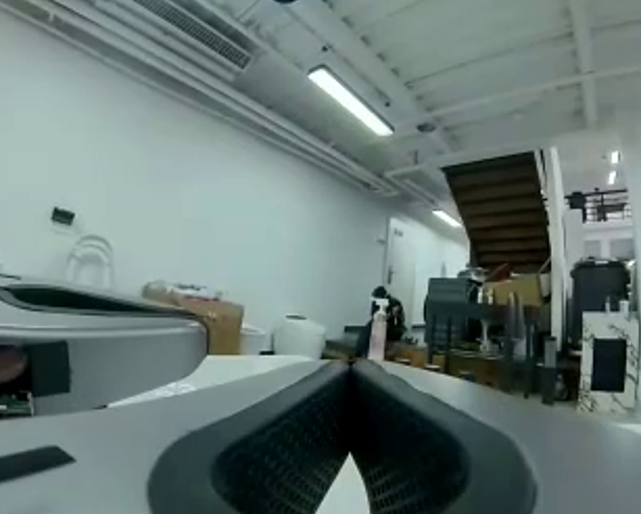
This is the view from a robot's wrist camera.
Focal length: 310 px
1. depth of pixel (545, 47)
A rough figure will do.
Approximately 1.8 meters
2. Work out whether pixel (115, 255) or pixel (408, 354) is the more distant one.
Pixel (408, 354)
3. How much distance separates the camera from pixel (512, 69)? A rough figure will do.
Approximately 2.2 meters
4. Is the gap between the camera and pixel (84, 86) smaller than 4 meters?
Yes
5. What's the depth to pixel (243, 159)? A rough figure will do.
Approximately 3.4 meters
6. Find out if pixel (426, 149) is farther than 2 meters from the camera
Yes
